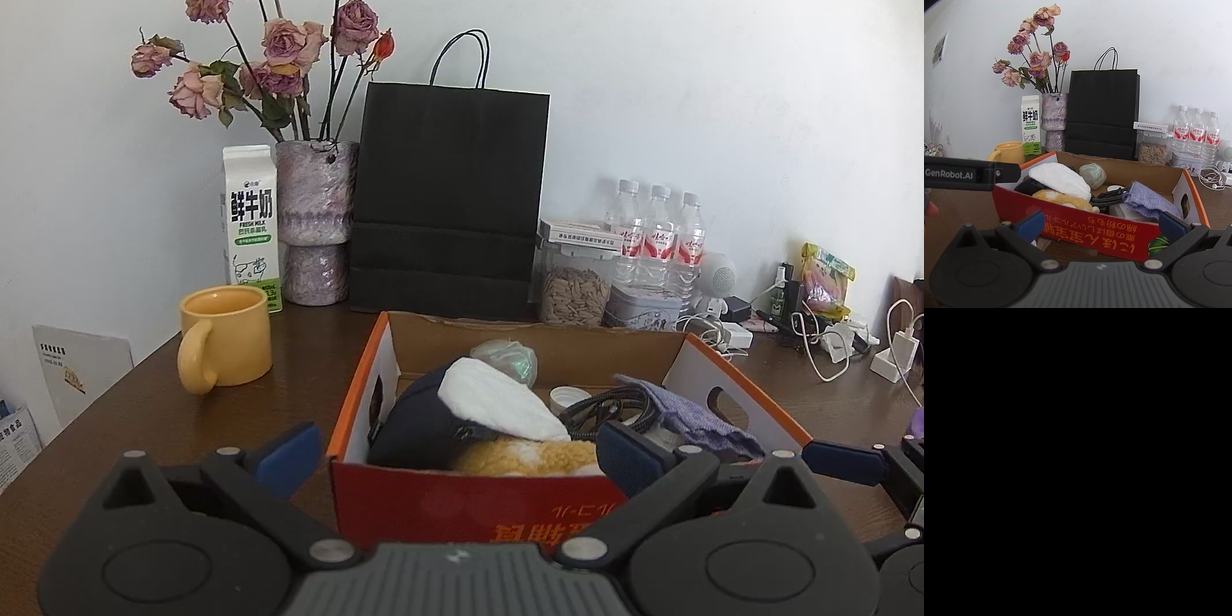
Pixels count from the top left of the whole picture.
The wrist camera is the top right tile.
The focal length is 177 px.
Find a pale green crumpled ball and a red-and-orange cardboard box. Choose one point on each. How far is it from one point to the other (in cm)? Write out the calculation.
Pale green crumpled ball: pixel (1093, 174), depth ≈ 38.3 cm
Red-and-orange cardboard box: pixel (1083, 227), depth ≈ 21.6 cm
Difference across the image ≈ 6.5 cm
Depth difference = 38.3 - 21.6 = 16.7 cm
Total distance = √(difference across the image² + depth difference²) = √(6.5² + 16.7²) = 17.9 cm
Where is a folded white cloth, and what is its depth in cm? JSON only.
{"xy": [1063, 179], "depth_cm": 30.0}
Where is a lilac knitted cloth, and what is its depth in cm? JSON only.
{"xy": [1149, 201], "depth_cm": 24.4}
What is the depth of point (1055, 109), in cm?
62.4
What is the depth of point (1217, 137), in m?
0.541
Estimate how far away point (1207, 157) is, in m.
0.577
